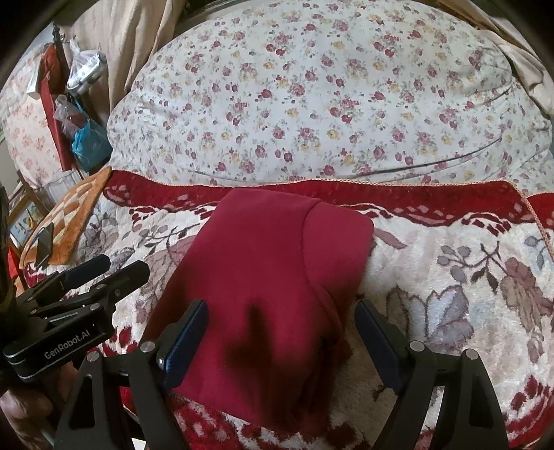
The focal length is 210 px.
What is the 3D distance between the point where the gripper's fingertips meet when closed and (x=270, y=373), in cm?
5.2

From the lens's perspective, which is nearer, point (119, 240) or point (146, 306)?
point (146, 306)

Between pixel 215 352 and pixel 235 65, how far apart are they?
0.588m

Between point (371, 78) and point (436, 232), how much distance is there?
36.0 cm

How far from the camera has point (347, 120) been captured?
1.233 feet

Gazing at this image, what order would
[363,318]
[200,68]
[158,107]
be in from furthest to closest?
[158,107]
[200,68]
[363,318]

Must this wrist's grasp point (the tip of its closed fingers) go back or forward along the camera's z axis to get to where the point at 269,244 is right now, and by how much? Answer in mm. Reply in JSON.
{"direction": "forward", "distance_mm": 68}

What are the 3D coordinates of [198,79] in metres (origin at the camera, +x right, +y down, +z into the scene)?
(-0.223, -0.460, 0.433)

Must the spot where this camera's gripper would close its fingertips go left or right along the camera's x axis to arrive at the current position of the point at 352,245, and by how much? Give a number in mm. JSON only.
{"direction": "right", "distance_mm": 67}

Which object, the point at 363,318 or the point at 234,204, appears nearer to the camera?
the point at 363,318

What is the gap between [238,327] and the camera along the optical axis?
153 millimetres

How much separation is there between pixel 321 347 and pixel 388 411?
10.7 centimetres

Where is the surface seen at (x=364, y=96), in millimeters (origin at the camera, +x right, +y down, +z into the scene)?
(189, -327, 358)

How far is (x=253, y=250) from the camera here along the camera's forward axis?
19.7 cm

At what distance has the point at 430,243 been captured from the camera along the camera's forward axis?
255mm

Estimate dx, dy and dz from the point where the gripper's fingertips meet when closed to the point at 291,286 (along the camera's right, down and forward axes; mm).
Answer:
(9, -5, 32)

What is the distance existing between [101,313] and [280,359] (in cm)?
11.4

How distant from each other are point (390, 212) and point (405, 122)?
22.0 cm

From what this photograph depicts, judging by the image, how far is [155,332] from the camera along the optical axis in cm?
16.3

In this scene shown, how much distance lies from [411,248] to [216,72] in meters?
0.598

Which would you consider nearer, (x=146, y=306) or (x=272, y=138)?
(x=146, y=306)

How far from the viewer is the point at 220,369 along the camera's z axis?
13.6 centimetres

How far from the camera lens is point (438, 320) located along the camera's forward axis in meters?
0.171

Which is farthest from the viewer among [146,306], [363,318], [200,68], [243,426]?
[200,68]

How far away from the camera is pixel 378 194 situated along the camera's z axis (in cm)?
38.3

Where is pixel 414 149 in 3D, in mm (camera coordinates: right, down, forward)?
(284, -197, 344)

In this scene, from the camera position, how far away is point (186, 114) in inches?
19.44
